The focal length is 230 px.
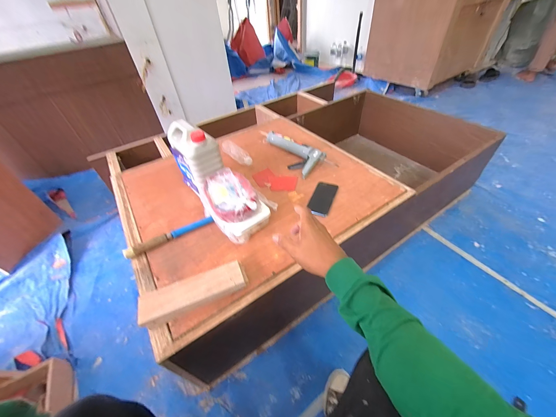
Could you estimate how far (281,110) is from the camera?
150.1 cm

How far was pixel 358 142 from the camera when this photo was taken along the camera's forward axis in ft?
5.16

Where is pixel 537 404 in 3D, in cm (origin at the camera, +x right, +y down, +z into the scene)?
(71.5, 54.1, 64.5)

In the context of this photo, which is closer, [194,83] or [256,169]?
[256,169]

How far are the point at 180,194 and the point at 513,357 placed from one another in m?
1.20

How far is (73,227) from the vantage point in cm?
114.0

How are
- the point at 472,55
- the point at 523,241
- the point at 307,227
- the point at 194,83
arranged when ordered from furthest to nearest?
the point at 472,55 → the point at 194,83 → the point at 523,241 → the point at 307,227

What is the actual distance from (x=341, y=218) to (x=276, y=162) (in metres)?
0.37

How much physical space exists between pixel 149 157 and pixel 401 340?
1238mm

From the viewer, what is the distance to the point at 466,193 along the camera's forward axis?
1224 mm

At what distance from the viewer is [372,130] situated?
5.120 ft

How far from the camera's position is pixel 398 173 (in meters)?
1.34

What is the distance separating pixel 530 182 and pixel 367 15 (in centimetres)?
200.6

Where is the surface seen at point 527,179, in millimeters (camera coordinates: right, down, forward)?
(1353, -157, 1271)

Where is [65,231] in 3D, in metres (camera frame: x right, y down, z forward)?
(-1.031, 0.114, 1.134)

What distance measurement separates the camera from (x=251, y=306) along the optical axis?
0.77 m

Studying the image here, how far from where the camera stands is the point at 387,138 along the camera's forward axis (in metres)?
1.52

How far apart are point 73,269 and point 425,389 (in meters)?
1.29

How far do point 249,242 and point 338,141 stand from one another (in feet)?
4.01

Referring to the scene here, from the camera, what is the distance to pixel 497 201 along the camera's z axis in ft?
3.86

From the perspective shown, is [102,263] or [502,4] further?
[502,4]

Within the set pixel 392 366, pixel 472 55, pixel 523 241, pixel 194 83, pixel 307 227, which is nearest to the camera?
pixel 392 366

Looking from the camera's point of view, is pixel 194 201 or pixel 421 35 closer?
pixel 194 201
